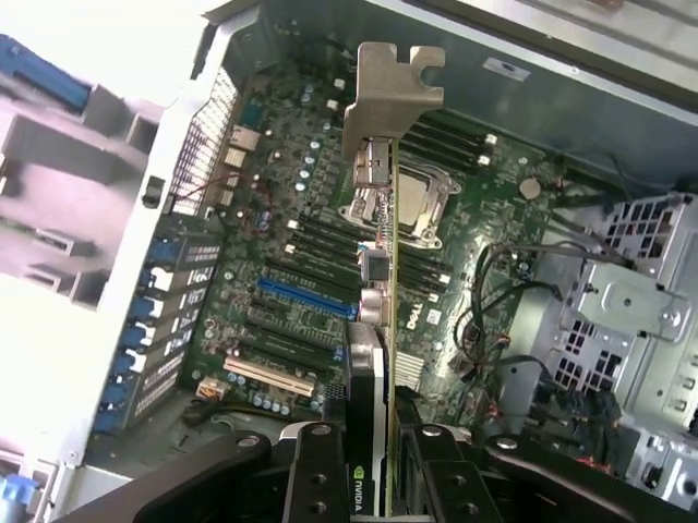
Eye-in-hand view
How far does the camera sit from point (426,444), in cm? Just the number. 9.9
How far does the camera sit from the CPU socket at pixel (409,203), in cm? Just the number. 39.8
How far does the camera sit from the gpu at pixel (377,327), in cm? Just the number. 15.2
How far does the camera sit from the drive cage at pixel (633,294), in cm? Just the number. 33.3
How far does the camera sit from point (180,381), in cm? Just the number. 40.8
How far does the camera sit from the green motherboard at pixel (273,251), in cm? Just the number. 40.3
